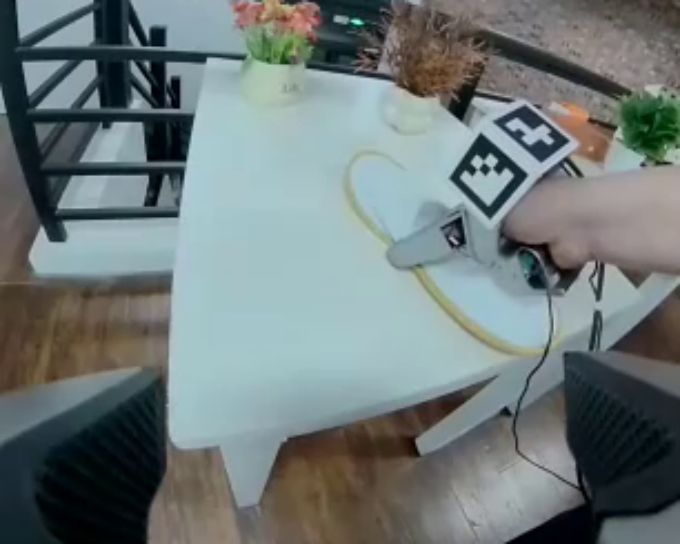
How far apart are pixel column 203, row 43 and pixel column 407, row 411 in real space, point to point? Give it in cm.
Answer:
approx 507.5 centimeters
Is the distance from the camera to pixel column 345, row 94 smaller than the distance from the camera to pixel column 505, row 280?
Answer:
no
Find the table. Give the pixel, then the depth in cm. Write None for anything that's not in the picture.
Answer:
column 278, row 305, 29.5 centimeters
